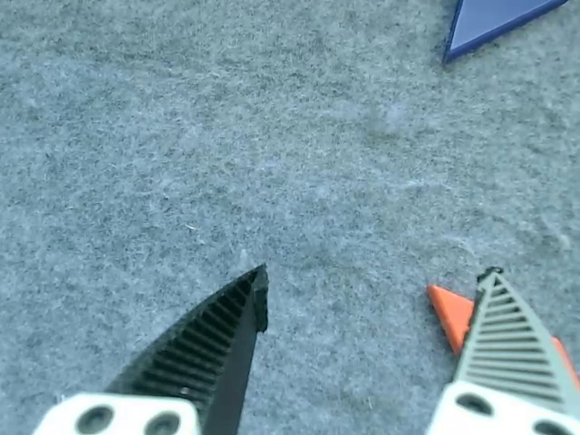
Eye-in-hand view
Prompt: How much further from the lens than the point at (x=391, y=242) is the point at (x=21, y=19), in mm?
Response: 38

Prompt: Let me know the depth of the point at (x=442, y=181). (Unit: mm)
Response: 174

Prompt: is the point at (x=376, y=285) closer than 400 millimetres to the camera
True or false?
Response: True

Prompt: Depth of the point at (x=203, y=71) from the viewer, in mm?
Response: 194

